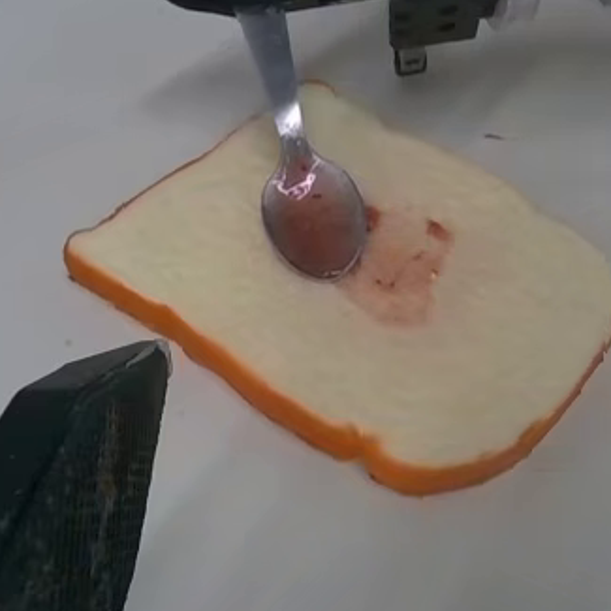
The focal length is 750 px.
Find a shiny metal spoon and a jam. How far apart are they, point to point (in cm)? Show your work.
Shiny metal spoon: at (307, 200), depth ≈ 22.3 cm
Jam: at (399, 260), depth ≈ 23.0 cm
Offset across the image ≈ 3.3 cm
Depth offset = 23.0 - 22.3 = 0.7 cm
Distance = sqrt(offset across the image^2 + depth offset^2) = sqrt(3.3^2 + 0.7^2) = 3.4 cm
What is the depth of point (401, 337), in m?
0.21
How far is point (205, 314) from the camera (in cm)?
21.5
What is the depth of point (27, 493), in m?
0.06
